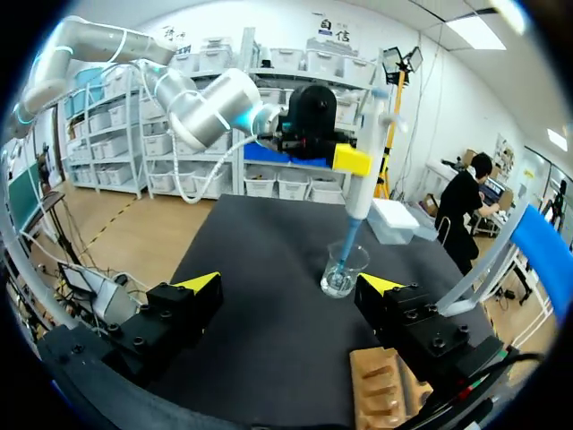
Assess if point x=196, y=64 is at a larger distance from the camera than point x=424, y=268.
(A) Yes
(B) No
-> A
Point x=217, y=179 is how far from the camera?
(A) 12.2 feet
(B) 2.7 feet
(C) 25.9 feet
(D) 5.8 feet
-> D
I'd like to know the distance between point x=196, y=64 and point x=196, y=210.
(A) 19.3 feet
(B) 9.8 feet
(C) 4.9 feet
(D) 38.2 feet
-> C
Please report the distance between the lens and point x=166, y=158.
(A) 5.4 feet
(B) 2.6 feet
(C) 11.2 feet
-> A
